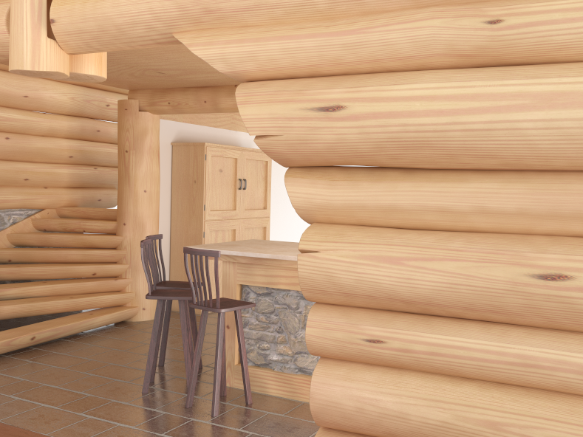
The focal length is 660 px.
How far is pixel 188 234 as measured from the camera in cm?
929

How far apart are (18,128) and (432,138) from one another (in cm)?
687

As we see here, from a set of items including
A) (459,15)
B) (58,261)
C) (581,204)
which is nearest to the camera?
(581,204)

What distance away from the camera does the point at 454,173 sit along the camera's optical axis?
134 inches

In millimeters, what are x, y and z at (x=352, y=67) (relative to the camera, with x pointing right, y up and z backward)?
(338, 833, -3598)

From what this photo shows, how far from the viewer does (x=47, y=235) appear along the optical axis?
8.61 m

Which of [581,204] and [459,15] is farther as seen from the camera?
[459,15]

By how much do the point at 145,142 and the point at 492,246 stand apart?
248 inches

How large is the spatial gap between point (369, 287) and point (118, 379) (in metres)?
3.53

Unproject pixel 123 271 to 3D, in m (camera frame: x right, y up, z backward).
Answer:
(-2.20, -0.69, -8.66)

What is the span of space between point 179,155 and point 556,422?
23.4 feet

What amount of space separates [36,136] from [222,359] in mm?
4894

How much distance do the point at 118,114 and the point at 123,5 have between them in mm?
4617

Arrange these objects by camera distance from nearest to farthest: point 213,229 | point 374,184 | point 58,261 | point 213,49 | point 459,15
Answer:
point 459,15, point 374,184, point 213,49, point 58,261, point 213,229

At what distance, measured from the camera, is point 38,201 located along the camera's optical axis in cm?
889

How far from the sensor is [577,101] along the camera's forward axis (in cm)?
290

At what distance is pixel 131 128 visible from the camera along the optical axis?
339 inches

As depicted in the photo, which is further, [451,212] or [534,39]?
[451,212]

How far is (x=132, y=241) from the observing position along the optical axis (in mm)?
8678

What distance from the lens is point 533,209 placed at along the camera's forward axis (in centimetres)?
313

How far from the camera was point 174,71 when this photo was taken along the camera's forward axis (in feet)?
23.4

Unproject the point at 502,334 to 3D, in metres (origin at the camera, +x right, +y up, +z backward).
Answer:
(1.03, -0.57, -3.19)

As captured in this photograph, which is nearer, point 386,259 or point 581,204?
point 581,204
